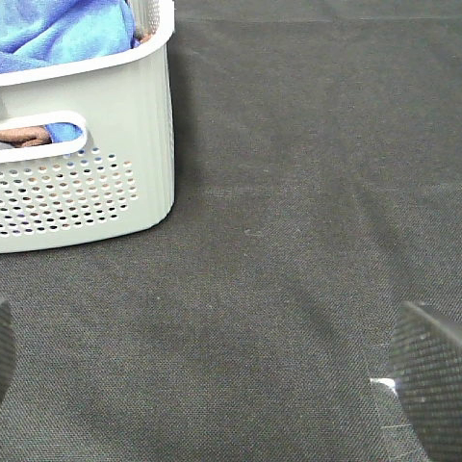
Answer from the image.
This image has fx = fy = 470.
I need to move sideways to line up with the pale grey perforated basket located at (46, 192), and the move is 12.2 centimetres left.
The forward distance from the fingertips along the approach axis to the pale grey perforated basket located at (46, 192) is 25.5 centimetres.
